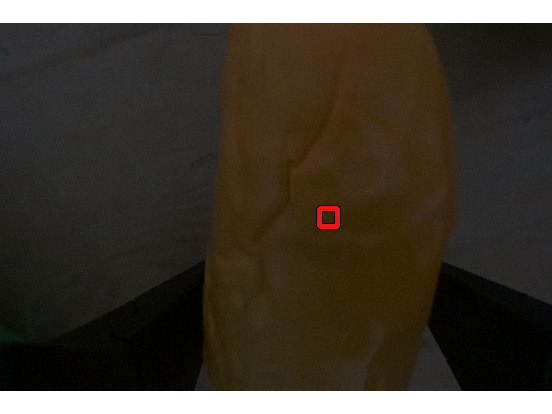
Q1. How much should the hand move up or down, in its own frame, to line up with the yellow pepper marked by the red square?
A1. up by 2.9cm

